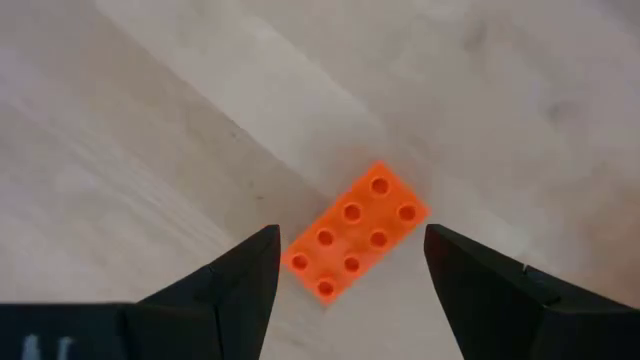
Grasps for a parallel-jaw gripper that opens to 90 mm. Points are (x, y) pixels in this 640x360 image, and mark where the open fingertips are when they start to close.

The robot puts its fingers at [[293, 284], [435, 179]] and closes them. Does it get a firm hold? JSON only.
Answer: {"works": true}

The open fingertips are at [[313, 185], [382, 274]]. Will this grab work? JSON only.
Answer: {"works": true}

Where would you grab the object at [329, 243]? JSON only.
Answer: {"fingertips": [[314, 185], [391, 264]]}

